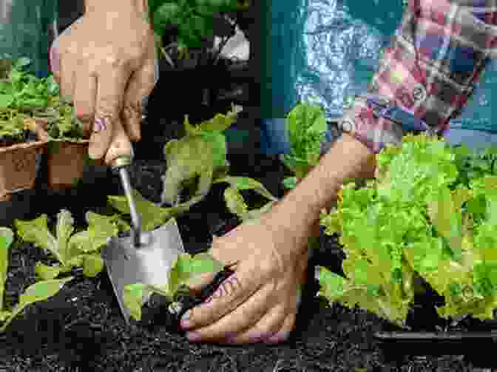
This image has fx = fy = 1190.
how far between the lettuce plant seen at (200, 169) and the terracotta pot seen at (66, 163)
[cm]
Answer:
15
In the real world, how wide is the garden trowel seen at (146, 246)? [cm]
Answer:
8
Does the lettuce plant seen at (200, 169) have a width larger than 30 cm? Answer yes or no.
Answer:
no
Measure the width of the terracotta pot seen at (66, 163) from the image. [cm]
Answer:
6
